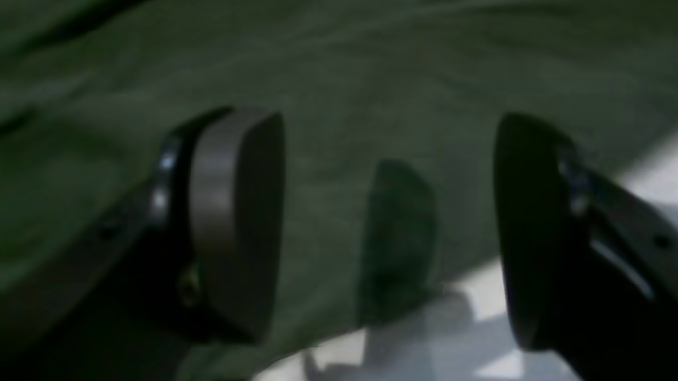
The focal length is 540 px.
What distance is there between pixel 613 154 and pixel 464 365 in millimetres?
90

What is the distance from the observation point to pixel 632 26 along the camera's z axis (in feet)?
0.511

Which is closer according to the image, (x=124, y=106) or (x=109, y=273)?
(x=109, y=273)

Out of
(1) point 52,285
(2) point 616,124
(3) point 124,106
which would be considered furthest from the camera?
(3) point 124,106

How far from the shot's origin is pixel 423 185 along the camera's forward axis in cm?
18.6

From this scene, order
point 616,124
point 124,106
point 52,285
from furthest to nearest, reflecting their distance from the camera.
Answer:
point 124,106 > point 616,124 > point 52,285

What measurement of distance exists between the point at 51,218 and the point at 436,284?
0.558ft

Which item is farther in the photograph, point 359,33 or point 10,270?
point 10,270

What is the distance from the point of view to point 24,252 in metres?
0.254

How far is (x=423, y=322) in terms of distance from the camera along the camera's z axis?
0.642 ft

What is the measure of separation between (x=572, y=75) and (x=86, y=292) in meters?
0.149

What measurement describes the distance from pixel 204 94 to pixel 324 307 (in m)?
0.093

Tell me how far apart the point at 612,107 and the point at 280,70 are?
0.366ft

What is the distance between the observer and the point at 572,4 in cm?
16.0

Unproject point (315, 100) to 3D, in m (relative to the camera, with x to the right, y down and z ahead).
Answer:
(-0.008, -0.032, 0.193)

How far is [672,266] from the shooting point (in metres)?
0.066

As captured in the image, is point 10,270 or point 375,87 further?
point 10,270

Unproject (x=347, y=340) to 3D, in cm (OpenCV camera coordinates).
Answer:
(0.4, 5.8, 20.8)

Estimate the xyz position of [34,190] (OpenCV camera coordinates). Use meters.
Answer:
(-0.132, 0.000, 0.248)

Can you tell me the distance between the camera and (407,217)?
0.191m

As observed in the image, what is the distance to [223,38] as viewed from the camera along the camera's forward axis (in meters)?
0.205

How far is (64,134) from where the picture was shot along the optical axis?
0.768 ft

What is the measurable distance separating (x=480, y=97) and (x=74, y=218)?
178 millimetres
